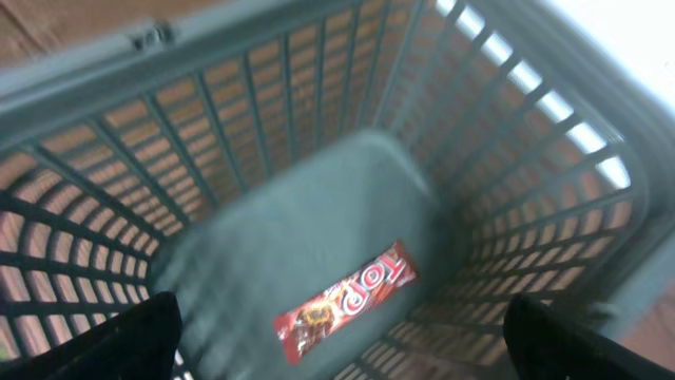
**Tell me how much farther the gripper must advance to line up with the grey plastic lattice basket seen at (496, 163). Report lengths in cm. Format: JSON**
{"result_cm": 26.5}

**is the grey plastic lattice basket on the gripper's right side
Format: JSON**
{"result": true}

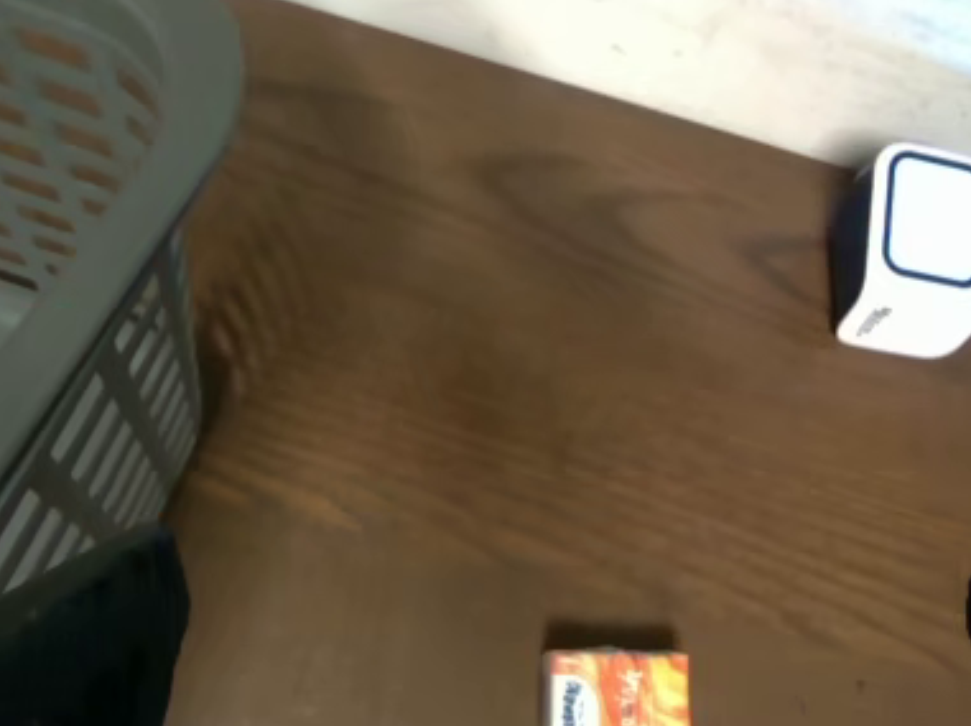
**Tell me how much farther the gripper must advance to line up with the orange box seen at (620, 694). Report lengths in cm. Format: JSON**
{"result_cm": 20.2}

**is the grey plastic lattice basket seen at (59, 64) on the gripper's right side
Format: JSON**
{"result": false}

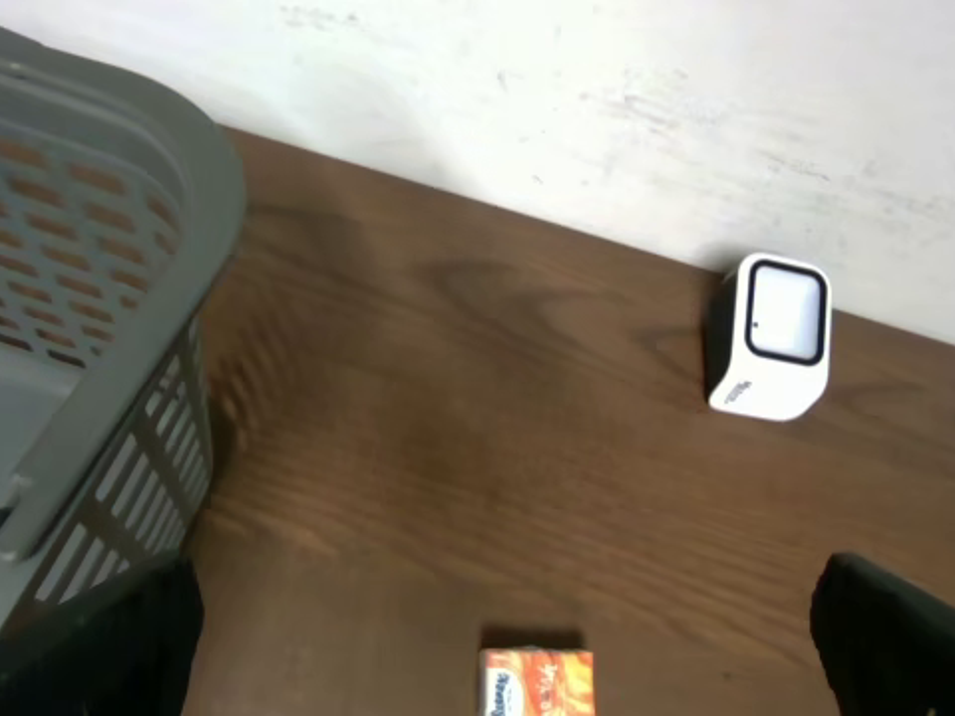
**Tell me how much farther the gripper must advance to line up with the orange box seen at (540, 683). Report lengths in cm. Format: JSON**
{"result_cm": 20.3}

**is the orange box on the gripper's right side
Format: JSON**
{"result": true}

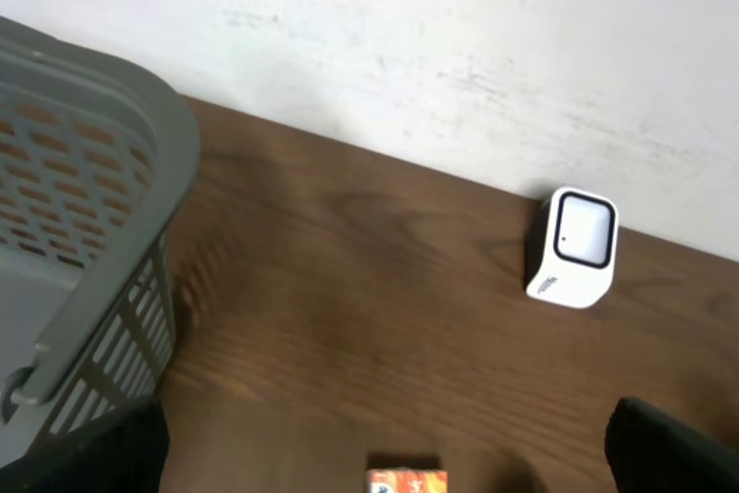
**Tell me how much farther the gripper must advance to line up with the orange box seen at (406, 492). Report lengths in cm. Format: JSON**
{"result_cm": 20.2}

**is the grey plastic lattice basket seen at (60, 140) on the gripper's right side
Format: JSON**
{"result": false}

